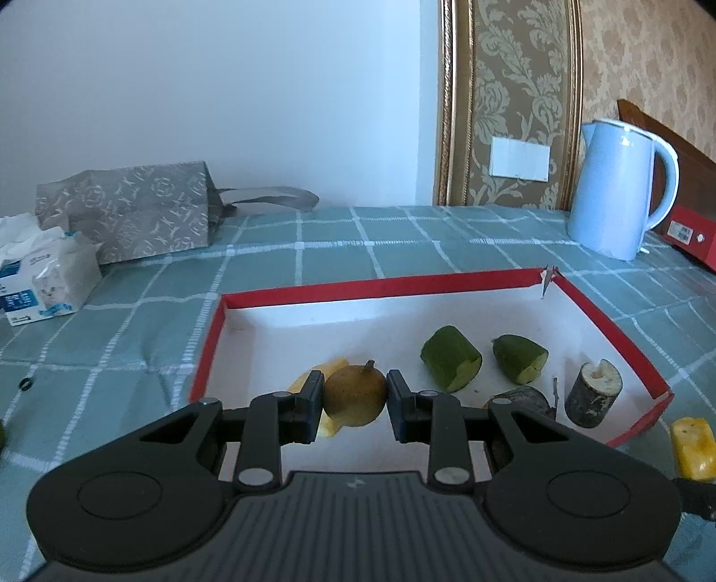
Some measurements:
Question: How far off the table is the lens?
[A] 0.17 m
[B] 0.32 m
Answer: [A]

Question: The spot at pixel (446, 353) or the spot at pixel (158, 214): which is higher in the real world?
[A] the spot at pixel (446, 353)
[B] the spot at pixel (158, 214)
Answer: [B]

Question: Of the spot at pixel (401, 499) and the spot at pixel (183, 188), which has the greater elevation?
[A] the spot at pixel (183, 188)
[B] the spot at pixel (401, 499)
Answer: [B]

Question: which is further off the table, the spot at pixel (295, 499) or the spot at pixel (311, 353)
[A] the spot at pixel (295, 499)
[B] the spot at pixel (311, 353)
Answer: [A]

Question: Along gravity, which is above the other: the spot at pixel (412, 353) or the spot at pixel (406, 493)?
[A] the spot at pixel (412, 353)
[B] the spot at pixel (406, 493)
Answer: [B]

